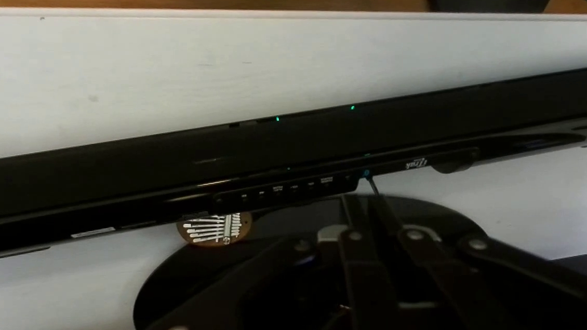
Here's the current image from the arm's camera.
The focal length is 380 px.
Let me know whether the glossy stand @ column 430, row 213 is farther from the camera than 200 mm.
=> yep
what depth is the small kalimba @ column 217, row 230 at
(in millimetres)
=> It's about 348 mm away.
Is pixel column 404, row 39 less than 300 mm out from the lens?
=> nope
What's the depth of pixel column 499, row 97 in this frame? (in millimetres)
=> Roughly 325 mm.
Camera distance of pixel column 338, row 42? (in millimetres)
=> The depth is 348 mm.
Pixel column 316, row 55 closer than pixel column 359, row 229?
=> nope
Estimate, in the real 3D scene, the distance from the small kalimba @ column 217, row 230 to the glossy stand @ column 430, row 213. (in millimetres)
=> 224 mm
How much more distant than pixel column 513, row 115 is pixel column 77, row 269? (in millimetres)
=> The gap is 57 mm.
